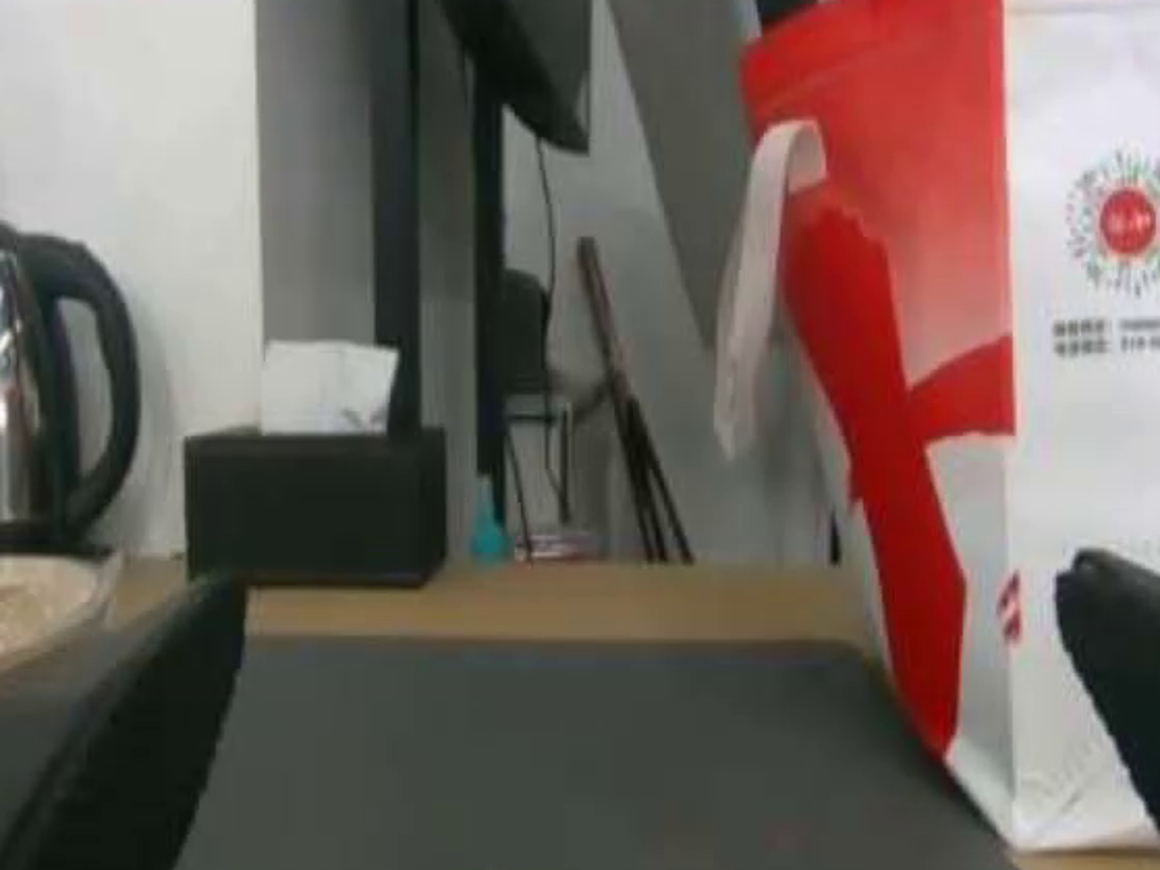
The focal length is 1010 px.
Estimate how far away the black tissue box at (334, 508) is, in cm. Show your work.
Physical size ≈ 21.6 cm
Opposite edges: (185, 508), (447, 508)
Apparent size = 447 - 185 = 262 px
Distance = focal length × physical size / apparent size = 1010 × 21.6 / 262 = 83.3 cm
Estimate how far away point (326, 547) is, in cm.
83.5
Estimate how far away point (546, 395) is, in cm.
211.5
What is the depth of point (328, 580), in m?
0.840
